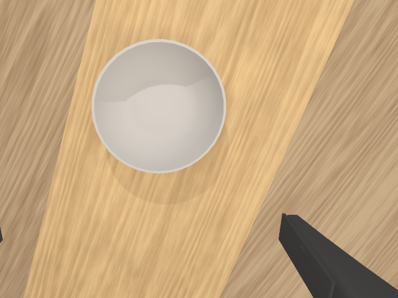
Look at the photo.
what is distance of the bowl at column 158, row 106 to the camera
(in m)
0.358 m.
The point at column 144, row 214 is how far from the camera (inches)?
15.8 in.
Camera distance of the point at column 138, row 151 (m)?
0.355 m.
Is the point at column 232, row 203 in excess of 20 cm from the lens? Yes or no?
Yes.
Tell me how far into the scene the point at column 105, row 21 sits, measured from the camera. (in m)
0.321 m.
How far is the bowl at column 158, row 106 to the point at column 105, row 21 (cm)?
11.7 cm.
